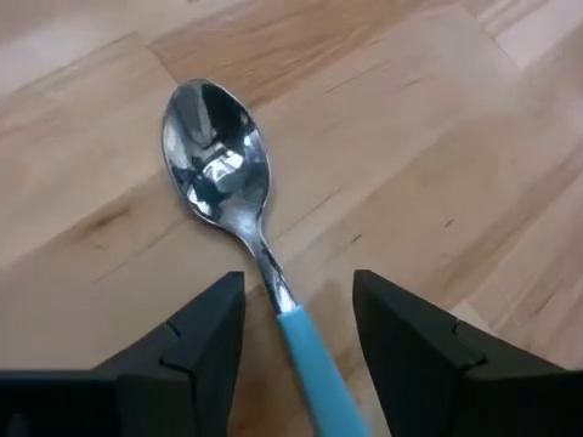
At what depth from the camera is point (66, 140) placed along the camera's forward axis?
3.91 inches

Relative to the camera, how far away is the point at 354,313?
0.11 metres

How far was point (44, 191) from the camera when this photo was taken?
9.5cm

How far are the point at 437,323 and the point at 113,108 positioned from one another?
0.10 m

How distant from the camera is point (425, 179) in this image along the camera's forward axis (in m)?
0.12

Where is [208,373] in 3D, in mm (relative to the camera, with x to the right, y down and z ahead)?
(-14, 25, 63)

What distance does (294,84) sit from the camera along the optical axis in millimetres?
121

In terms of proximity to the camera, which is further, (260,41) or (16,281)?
(260,41)

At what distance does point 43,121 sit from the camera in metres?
0.10

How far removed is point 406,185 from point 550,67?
0.266 feet

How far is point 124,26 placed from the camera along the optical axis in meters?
0.11

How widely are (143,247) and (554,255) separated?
12.6cm

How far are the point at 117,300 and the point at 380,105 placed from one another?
97 millimetres

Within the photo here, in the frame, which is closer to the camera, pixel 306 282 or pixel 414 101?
pixel 306 282

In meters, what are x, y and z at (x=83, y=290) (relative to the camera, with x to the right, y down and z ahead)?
(-0.050, 0.017, 0.092)

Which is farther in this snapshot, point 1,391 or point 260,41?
point 260,41

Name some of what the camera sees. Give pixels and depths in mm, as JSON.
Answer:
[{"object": "spoon", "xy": [239, 231], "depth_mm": 101}, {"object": "blue handle", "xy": [316, 376], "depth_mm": 94}]

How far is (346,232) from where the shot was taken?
11.3 cm
